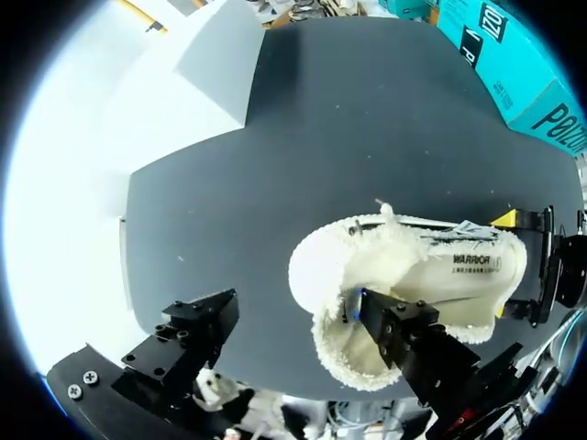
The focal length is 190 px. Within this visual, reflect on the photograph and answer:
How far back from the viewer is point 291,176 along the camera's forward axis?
0.218 m

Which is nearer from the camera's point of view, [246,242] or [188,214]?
[246,242]

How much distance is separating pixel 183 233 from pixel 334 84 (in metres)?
0.308

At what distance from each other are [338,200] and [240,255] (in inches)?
5.29

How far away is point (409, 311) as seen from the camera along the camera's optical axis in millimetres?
69

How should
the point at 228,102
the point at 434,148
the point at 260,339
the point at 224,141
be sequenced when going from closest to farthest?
1. the point at 434,148
2. the point at 228,102
3. the point at 260,339
4. the point at 224,141

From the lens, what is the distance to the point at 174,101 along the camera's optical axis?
14.9 cm

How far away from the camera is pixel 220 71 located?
16.6 cm

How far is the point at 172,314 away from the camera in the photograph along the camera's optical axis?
0.064m

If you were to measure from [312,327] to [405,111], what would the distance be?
28.4cm

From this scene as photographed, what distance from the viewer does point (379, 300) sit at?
8.6 cm

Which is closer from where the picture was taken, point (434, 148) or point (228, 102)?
point (434, 148)

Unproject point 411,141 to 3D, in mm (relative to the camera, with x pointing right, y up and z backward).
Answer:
(129, 96, -181)

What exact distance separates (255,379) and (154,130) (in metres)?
0.399

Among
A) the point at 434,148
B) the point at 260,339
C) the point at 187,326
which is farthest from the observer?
the point at 260,339

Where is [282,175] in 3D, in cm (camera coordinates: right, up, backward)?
(-2.0, 5.8, -22.1)

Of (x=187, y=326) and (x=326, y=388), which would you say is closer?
(x=187, y=326)

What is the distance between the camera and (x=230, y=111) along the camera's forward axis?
8.04 inches

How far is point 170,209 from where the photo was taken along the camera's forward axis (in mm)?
276

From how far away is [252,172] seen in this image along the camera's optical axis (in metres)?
0.233

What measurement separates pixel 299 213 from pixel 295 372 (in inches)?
8.24

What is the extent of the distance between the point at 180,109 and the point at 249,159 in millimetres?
115

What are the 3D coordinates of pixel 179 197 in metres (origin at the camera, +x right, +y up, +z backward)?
(-0.194, 0.045, -0.270)
